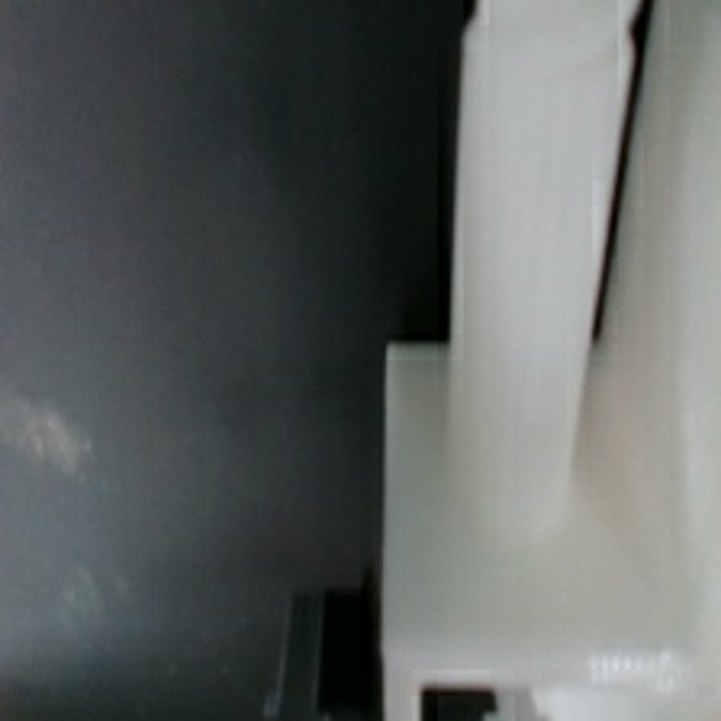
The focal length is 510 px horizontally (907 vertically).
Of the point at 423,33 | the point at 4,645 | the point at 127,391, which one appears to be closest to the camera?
the point at 423,33

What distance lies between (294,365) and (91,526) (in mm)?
49

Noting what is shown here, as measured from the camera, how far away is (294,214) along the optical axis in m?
0.074

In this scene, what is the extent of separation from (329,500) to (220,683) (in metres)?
0.044

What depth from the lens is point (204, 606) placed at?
107 millimetres

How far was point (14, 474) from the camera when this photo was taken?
9.7 cm

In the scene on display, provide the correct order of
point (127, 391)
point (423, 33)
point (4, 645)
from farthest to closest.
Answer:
point (4, 645), point (127, 391), point (423, 33)

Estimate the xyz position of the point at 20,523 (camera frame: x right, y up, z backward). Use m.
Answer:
(-0.069, -0.019, -0.102)

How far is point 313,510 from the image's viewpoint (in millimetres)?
95

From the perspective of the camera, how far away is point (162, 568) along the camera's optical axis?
0.103 meters

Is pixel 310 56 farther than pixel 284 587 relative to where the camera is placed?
No

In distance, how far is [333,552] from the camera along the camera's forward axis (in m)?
0.097

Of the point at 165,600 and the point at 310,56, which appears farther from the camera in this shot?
the point at 165,600

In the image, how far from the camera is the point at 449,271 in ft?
0.249

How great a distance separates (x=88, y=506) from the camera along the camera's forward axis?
9.9 cm

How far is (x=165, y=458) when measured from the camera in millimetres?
93

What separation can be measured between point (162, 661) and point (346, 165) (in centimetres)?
8.1

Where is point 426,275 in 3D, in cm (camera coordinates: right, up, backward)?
(0.9, 0.7, -7.6)

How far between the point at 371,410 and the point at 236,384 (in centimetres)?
2.3

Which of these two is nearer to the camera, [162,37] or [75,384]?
[162,37]

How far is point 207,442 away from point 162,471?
0.010 metres

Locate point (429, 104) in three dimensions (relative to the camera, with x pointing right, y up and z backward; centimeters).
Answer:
(0.8, 1.9, -6.7)
